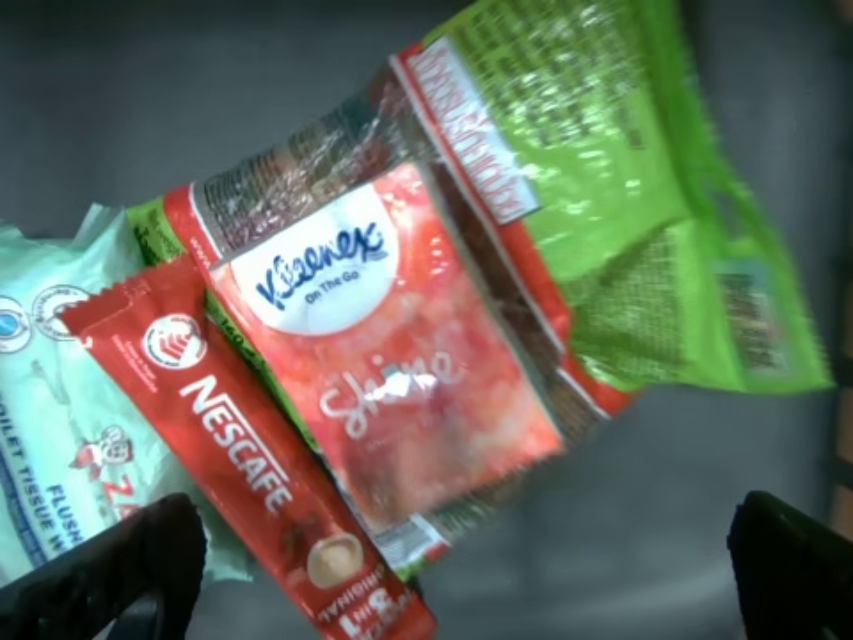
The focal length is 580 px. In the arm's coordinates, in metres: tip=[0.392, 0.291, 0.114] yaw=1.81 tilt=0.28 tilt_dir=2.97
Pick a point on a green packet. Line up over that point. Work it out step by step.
Green packet: at (537, 100)
Going straight down, the gripper lands at: (435, 366)
Gap right in the picture: about 0.024 m
Gap up in the picture: about 0.078 m
Picture right, in the arm's axes = (cos(yaw), sin(yaw)) = (cos(1.81), sin(1.81)) = (-0.237, 0.972)
Picture up, in the arm's axes = (-sin(yaw), cos(yaw)) = (-0.972, -0.237)
Move = gap right * picture right + gap up * picture up = 0.024 * (-0.237, 0.972) + 0.078 * (-0.972, -0.237) = (-0.082, 0.005) m
New position = tip + move = (0.392, 0.291) + (-0.082, 0.005) = (0.310, 0.296) m
Distance to move = sqrt((-0.082)^2 + 0.005^2) = 0.082 m
Lined up to begin with (within 0.02 m)? 0.082 >= 0.02, so no
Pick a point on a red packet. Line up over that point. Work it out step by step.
Red packet: at (155, 344)
Going straight down, the gripper lands at: (435, 366)
Gap right in the picture: about -0.073 m
Gap up in the picture: about 0.016 m
Picture right, in the arm's axes = (cos(yaw), sin(yaw)) = (cos(1.81), sin(1.81)) = (-0.237, 0.972)
Picture up, in the arm's axes = (-sin(yaw), cos(yaw)) = (-0.972, -0.237)
Move = gap right * picture right + gap up * picture up = -0.073 * (-0.237, 0.972) + 0.016 * (-0.972, -0.237) = (0.002, -0.075) m
New position = tip + move = (0.392, 0.291) + (0.002, -0.075) = (0.394, 0.216) m
Distance to move = sqrt(0.002^2 + (-0.075)^2) = 0.075 m
Lined up to begin with (within 0.02 m)? 0.075 >= 0.02, so no
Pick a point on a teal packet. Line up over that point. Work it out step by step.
Teal packet: at (45, 452)
Going straight down, the gripper lands at: (435, 366)
Gap right in the picture: about -0.103 m
Gap up in the picture: about -0.013 m
Picture right, in the arm's axes = (cos(yaw), sin(yaw)) = (cos(1.81), sin(1.81)) = (-0.237, 0.972)
Picture up, in the arm's axes = (-sin(yaw), cos(yaw)) = (-0.972, -0.237)
Move = gap right * picture right + gap up * picture up = -0.103 * (-0.237, 0.972) + (-0.013) * (-0.972, -0.237) = (0.037, -0.097) m
New position = tip + move = (0.392, 0.291) + (0.037, -0.097) = (0.429, 0.194) m
Distance to move = sqrt(0.037^2 + (-0.097)^2) = 0.104 m
Lined up to begin with (within 0.02 m)? 0.104 >= 0.02, so no
